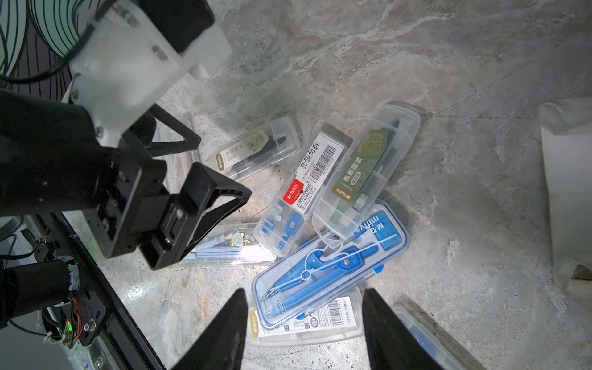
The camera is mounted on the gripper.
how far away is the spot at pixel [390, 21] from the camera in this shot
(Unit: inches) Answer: roughly 9.0 inches
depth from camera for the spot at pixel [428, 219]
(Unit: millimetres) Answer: roughly 198 millimetres
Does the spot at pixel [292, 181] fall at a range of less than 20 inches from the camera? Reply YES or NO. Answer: YES
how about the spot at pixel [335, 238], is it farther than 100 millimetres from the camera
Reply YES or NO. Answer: YES
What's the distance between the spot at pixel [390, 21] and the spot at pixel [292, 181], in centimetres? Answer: roughly 19.6 centimetres
